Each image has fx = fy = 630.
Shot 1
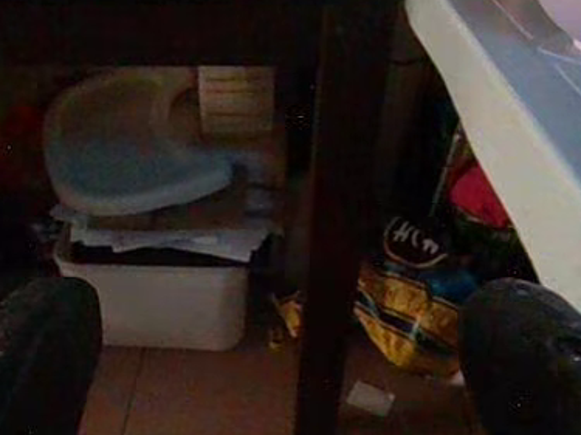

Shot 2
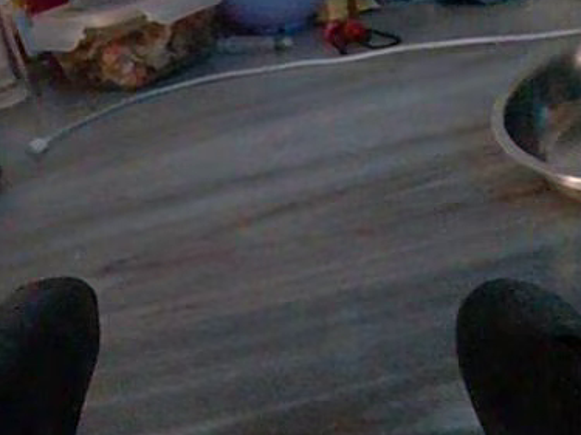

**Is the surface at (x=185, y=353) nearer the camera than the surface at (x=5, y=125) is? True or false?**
True.

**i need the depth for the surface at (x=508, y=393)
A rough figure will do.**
Around 8 cm.

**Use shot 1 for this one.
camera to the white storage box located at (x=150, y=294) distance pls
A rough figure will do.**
It's roughly 96 cm from the lens.

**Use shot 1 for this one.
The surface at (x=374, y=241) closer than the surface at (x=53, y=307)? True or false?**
False.

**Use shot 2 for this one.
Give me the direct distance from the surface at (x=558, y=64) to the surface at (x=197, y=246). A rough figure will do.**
It comes to 19 cm.

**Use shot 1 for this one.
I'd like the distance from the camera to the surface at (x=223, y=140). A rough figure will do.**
Roughly 103 cm from the viewpoint.

